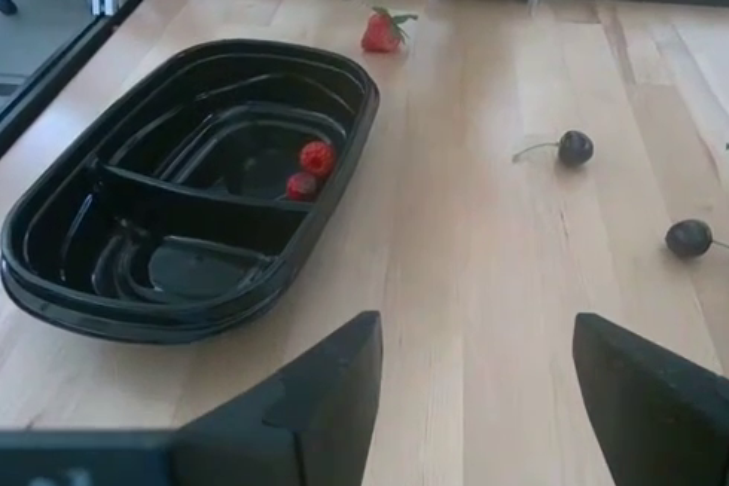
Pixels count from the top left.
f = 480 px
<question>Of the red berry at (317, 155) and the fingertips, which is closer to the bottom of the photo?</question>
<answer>The fingertips.</answer>
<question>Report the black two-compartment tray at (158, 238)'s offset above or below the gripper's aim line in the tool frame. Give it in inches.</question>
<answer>1.1in down.</answer>
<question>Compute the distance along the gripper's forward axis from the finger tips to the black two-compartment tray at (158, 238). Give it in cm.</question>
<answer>18.0cm.</answer>
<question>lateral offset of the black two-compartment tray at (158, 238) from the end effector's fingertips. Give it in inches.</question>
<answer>6.8in left.</answer>
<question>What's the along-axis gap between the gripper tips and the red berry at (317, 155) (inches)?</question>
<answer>9.2in.</answer>
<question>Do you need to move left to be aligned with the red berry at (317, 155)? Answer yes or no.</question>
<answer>Yes.</answer>
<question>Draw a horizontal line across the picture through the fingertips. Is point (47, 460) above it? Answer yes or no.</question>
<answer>No.</answer>
